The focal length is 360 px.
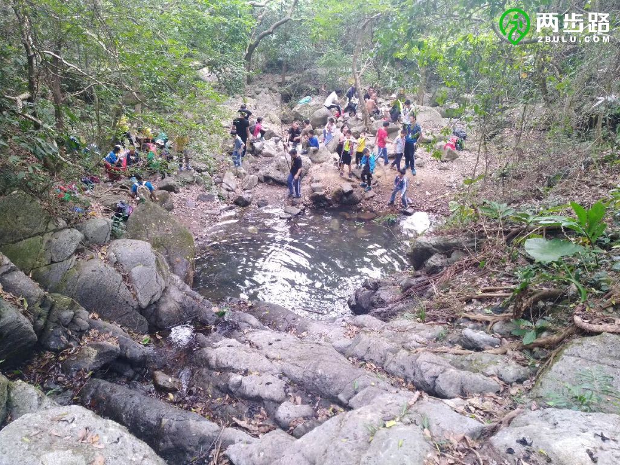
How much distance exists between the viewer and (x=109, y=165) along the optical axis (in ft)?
21.5

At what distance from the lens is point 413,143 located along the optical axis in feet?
40.1

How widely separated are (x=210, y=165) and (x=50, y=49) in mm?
3923

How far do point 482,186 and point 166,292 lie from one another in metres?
6.78

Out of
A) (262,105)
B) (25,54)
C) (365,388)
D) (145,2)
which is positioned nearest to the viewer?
(365,388)

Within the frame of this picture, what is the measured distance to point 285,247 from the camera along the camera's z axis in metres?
10.1

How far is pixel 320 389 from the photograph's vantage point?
4.15 metres

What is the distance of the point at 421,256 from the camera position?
7716 millimetres

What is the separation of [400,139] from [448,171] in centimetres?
283

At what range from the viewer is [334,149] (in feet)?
52.4

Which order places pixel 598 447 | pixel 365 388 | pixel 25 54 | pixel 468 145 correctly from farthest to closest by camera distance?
pixel 468 145 > pixel 25 54 > pixel 365 388 > pixel 598 447

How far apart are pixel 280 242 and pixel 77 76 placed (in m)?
5.97

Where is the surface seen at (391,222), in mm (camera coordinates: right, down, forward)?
(2662, -335, 11783)

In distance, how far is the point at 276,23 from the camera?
18.4m

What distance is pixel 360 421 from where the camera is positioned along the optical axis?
9.98 feet

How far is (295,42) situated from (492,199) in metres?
17.9

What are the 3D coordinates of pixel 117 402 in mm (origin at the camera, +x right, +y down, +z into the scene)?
(-2150, 1894, 4046)

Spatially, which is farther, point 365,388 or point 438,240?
point 438,240

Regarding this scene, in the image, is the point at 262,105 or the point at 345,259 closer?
the point at 345,259

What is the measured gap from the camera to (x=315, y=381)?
4238mm

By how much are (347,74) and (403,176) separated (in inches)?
468

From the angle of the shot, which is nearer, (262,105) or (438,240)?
(438,240)

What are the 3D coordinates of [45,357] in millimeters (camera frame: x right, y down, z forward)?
(-3200, 1516, 4381)
